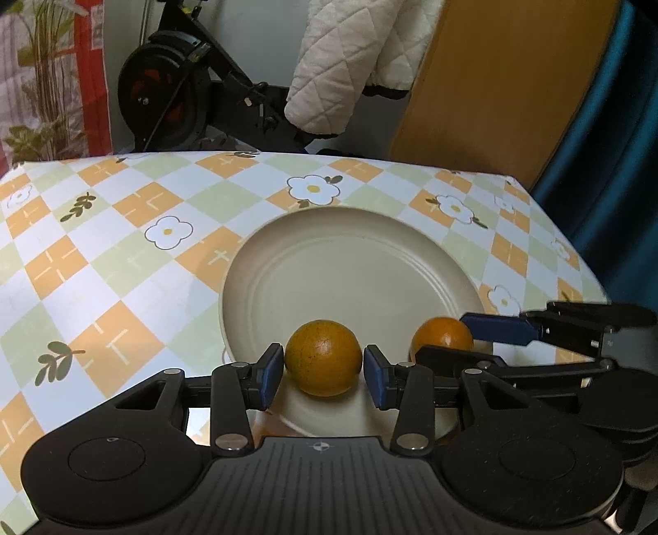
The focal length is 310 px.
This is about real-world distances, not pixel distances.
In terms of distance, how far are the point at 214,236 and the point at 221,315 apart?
0.103 metres

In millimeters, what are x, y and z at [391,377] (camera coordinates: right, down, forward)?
(27, 38, 111)

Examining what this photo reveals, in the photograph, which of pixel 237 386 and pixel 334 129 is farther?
pixel 334 129

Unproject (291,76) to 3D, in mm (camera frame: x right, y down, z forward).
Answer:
(-119, -810, 1036)

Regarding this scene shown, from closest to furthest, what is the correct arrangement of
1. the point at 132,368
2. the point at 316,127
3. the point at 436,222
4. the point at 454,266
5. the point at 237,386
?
the point at 237,386, the point at 132,368, the point at 454,266, the point at 436,222, the point at 316,127

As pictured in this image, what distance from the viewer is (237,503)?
0.042 meters

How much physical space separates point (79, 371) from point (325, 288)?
19.2cm

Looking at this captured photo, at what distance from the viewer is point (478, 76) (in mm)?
414

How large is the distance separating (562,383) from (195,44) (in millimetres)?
1152

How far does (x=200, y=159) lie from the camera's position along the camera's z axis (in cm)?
32.6

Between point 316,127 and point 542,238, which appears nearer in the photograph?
point 542,238

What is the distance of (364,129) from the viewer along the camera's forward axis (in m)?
1.063

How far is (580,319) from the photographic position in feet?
0.468

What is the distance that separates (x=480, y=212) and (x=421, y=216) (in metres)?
0.113

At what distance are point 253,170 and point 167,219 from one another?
119 millimetres

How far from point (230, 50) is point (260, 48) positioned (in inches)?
5.22

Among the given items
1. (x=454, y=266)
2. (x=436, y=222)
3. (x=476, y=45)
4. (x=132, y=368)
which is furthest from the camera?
(x=476, y=45)

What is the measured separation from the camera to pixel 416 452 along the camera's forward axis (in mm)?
57

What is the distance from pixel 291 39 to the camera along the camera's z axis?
0.917m

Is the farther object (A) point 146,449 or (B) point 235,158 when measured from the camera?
(B) point 235,158

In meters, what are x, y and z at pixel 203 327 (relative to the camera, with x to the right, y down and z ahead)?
(-0.080, 0.034, 0.198)

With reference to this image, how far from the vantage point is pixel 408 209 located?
33.6cm

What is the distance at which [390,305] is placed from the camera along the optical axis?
235 mm
